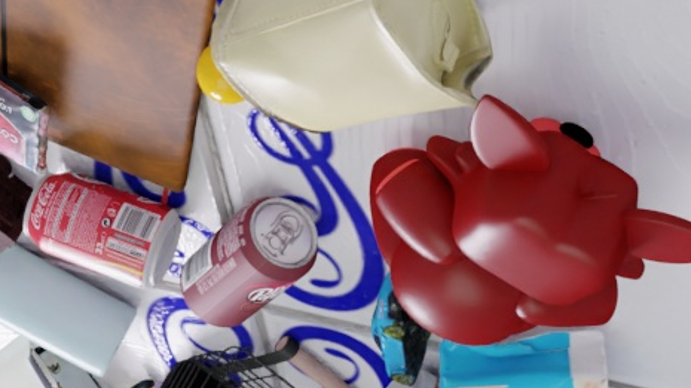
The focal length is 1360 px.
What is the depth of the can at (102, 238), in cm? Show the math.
Opposite edges: (29, 202), (175, 253)
Real size ≈ 11.4 cm
Size in pixels = √((175 - 29)² + (253 - 202)²) = 155 px
Depth = focal length · real size / size in pixels = 1360 · 11.4 / 155 = 100.0 cm
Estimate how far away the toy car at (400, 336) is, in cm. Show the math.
Opposite edges: (382, 284), (417, 378)
Real size ≈ 7.2 cm
Size in pixels = √((417 - 382)² + (378 - 284)²) = 100 px
Depth = focal length · real size / size in pixels = 1360 · 7.2 / 100 = 97.9 cm
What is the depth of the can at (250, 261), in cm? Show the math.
Opposite edges: (190, 311), (311, 211)
Real size ≈ 11.2 cm
Size in pixels = √((311 - 190)² + (311 - 211)²) = 157 px
Depth = focal length · real size / size in pixels = 1360 · 11.2 / 157 = 97.0 cm
